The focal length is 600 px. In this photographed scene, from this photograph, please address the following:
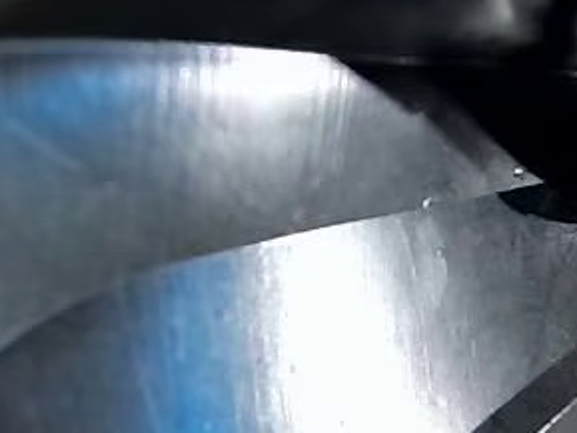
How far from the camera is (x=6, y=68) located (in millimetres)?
67

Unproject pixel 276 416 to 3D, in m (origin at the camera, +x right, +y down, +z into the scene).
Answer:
(-0.001, 0.025, 0.074)

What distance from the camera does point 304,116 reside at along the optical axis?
83 millimetres

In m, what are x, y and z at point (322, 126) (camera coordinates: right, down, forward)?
(0.005, -0.012, 0.084)

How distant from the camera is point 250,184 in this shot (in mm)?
79

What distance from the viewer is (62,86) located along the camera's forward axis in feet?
0.229

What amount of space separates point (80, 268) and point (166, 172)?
0.014 metres

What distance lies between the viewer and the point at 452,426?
84 mm

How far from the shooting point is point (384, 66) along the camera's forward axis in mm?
87

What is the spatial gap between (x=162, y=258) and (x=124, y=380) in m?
0.014

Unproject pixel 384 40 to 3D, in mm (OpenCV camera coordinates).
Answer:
(13, -24, 84)

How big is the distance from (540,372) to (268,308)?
51mm

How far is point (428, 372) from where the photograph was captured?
8.5 cm

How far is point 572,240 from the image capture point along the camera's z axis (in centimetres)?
10.3

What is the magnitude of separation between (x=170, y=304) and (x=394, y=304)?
3.1 cm

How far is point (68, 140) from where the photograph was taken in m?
0.069

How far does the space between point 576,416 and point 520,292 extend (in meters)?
0.026
